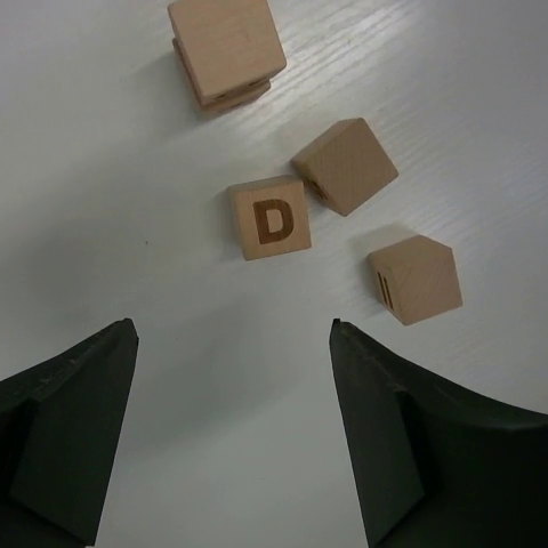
Q: Gripper fingertips — closer to the plain light-tan wood cube at 414,271 or the wooden cube at 271,206?
A: The wooden cube is nearer.
